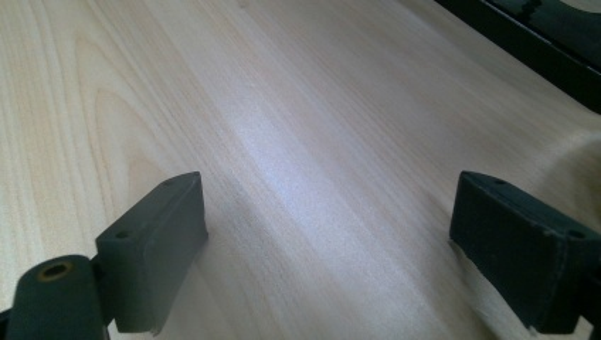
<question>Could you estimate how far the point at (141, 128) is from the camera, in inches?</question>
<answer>Around 4.8 in.</answer>
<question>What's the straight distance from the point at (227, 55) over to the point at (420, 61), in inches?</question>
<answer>~3.4 in</answer>
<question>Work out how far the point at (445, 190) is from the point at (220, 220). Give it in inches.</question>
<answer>~3.1 in</answer>
